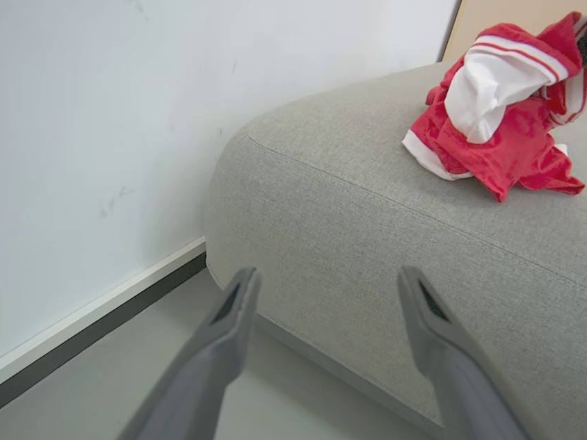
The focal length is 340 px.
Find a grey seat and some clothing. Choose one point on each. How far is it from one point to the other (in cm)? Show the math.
Grey seat: at (562, 271), depth ≈ 28.5 cm
Clothing: at (512, 92), depth ≈ 27.7 cm
Gap across the image ≈ 15.8 cm
Depth gap = 28.5 - 27.7 = 0.8 cm
Distance = √(gap across the image² + depth gap²) = √(15.8² + 0.8²) = 15.8 cm
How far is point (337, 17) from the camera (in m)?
0.675
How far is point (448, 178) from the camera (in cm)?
33.3
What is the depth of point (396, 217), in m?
0.327
